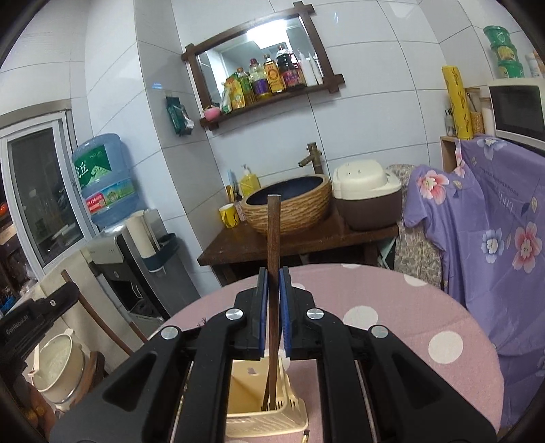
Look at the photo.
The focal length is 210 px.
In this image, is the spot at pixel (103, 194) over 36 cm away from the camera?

yep

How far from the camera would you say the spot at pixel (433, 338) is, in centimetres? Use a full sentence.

Seen from the camera, the spot at pixel (433, 338) lies at a depth of 24.1 cm.

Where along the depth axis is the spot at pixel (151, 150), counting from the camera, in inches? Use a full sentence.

The distance between the lens and the spot at pixel (151, 150) is 29.5 in.

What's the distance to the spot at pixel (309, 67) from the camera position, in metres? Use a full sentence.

The estimated depth of the spot at pixel (309, 67) from the camera is 0.771 m.

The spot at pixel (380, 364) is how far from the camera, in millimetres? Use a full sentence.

The range from the camera to the spot at pixel (380, 364) is 46 mm.

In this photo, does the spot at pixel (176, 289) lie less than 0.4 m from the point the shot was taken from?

nope

